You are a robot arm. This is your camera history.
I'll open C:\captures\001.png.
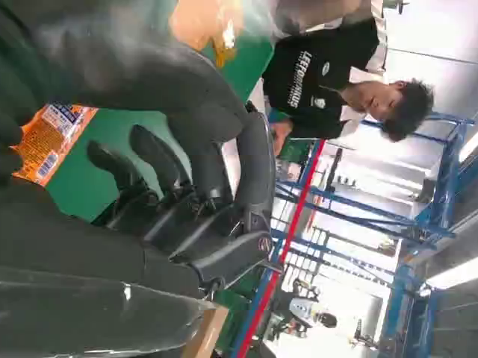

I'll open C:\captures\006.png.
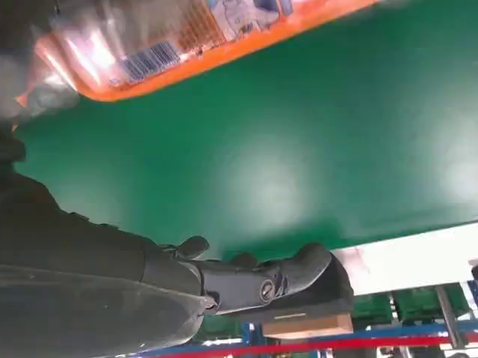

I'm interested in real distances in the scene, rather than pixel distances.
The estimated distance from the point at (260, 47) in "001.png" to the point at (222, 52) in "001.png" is 221 mm.
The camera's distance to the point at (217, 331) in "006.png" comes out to 2223 mm.
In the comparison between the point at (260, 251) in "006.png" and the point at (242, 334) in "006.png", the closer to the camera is the point at (260, 251) in "006.png".
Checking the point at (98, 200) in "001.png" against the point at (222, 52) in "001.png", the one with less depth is the point at (98, 200) in "001.png".
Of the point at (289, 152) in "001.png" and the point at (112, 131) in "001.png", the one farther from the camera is the point at (289, 152) in "001.png".
